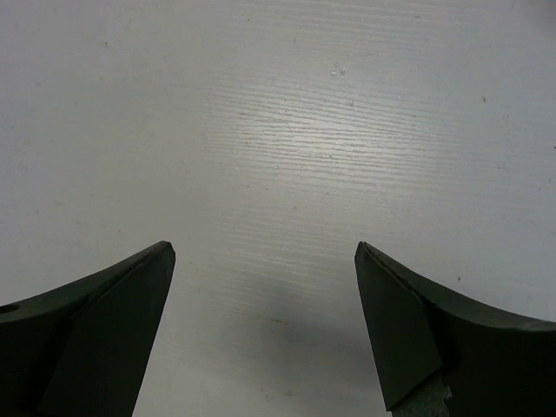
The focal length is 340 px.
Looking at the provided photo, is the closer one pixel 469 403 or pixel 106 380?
pixel 469 403

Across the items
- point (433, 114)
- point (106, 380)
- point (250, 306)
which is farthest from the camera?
point (250, 306)

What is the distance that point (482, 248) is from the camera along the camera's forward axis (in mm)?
209

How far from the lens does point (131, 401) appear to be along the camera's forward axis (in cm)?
11.0

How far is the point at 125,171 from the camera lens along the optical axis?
259 millimetres

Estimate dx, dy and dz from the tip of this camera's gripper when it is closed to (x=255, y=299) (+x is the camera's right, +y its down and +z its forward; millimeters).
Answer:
(-9, 44, 90)

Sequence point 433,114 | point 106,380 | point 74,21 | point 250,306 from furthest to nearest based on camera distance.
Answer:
point 74,21 > point 250,306 > point 433,114 > point 106,380

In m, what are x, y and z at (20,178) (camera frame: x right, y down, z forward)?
(-0.215, -0.029, 0.280)

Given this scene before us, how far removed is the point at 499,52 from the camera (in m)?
0.205

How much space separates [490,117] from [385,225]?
0.300ft

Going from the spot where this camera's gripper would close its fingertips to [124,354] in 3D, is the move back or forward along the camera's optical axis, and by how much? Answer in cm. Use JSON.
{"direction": "back", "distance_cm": 4.6}

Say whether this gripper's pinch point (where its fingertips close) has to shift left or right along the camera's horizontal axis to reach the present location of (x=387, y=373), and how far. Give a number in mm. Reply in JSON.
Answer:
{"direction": "right", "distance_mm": 42}

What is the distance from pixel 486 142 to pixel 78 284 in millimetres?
226

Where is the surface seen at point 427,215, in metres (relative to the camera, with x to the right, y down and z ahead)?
(0.095, 0.001, 0.216)

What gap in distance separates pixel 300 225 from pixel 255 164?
5.3 cm

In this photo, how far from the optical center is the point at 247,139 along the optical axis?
24.0 cm

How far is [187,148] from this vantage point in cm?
24.9

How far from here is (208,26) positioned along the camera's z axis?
24.4 cm

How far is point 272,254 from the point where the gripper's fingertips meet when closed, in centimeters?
8.8

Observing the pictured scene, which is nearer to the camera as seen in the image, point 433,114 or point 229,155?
point 433,114

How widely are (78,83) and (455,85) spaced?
10.88 inches

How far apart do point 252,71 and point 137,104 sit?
9.2cm

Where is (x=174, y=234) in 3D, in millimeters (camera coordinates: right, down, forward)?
(-77, 15, 252)

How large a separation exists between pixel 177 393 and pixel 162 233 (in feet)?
0.398

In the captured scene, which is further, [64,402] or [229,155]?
[229,155]

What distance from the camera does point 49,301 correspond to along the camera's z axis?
0.083 meters

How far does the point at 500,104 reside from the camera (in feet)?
0.675
